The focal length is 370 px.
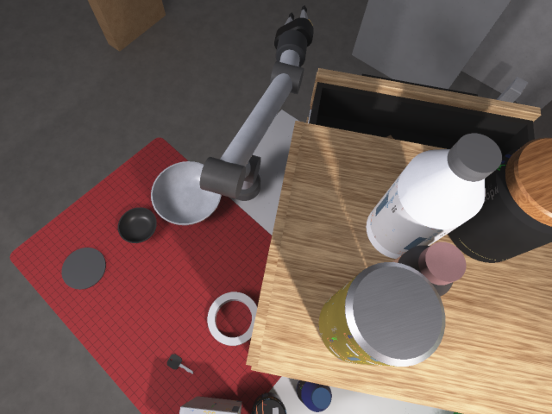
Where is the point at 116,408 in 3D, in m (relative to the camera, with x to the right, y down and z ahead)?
(-0.662, 0.834, 1.524)

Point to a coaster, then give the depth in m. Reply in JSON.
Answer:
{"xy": [84, 268], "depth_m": 0.797}

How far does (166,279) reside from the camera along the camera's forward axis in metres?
0.801

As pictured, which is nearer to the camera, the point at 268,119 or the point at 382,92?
the point at 382,92

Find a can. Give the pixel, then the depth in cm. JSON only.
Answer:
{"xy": [384, 317], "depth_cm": 23.5}

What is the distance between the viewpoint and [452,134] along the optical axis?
525 millimetres

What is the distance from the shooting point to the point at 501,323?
1.171 feet

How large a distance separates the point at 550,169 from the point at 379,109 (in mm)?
254

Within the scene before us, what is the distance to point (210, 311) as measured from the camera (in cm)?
75.6

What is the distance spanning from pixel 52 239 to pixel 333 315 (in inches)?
30.30

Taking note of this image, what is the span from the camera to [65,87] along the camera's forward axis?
2.120m

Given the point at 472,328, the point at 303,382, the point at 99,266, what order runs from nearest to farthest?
the point at 472,328, the point at 303,382, the point at 99,266

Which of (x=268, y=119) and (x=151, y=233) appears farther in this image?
(x=151, y=233)

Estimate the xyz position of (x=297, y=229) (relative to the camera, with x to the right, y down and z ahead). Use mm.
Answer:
(22, 24, 384)

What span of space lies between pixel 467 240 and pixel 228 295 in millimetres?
523

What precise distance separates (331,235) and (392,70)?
2.101 meters

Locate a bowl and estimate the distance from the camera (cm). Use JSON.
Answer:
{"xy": [137, 225], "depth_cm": 83.9}

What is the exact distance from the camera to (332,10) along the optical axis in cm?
244.8

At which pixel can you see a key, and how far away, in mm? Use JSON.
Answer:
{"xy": [177, 363], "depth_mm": 735}

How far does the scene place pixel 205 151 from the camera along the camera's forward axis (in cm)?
200.2

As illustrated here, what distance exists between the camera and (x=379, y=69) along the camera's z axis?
2255mm
